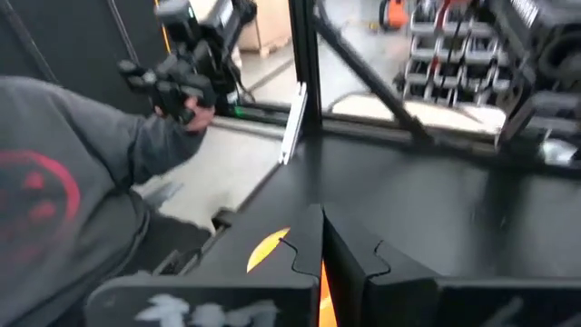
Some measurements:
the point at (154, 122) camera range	722 millimetres
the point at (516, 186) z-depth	426 millimetres
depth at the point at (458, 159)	491 millimetres
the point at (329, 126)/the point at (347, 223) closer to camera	the point at (347, 223)
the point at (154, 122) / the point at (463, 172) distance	674 millimetres
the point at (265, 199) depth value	471 millimetres
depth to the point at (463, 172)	464 millimetres
